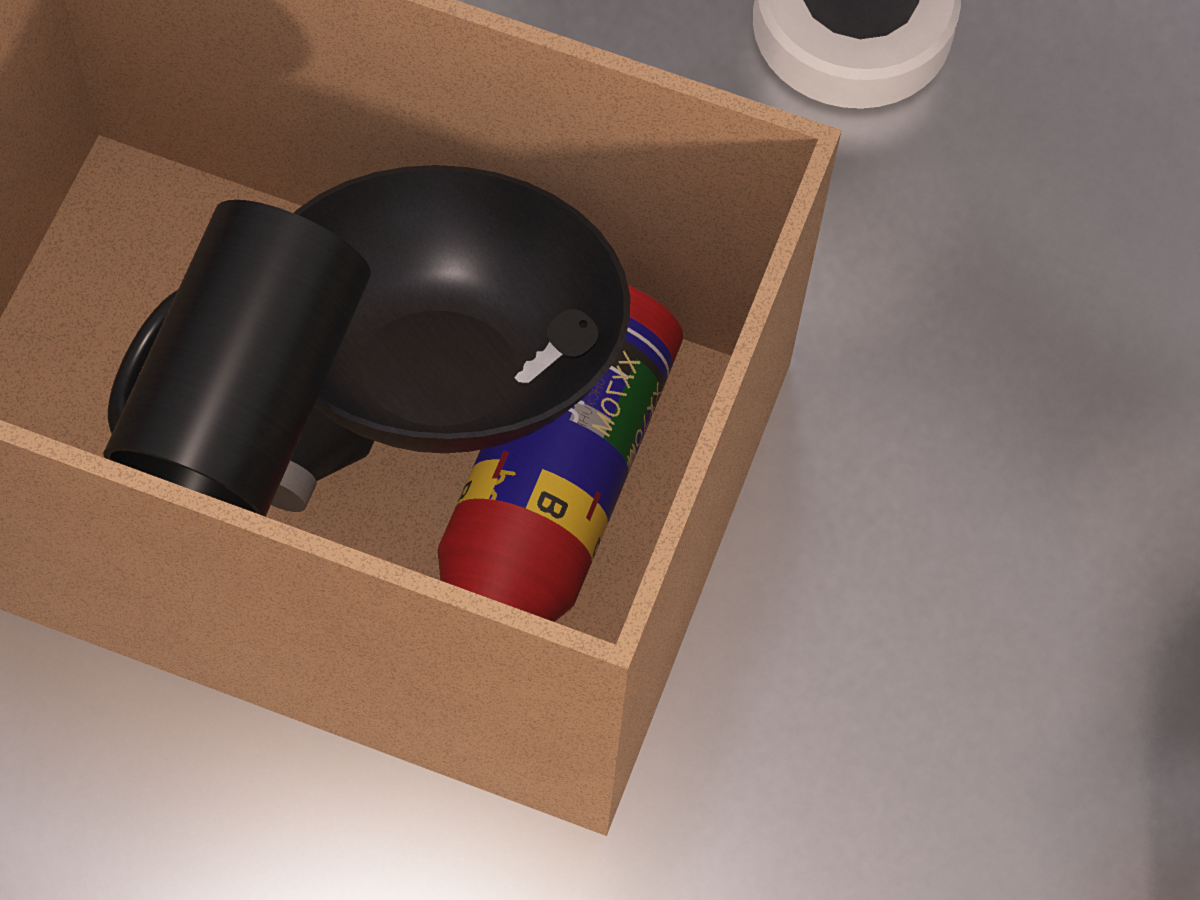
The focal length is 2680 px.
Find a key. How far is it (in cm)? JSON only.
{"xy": [562, 343], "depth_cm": 119.1}
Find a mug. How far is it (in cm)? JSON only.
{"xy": [236, 355], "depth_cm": 107.2}
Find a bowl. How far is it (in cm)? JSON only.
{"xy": [464, 306], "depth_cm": 123.9}
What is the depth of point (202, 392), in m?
1.07
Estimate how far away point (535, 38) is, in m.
1.15
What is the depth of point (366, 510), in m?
1.29
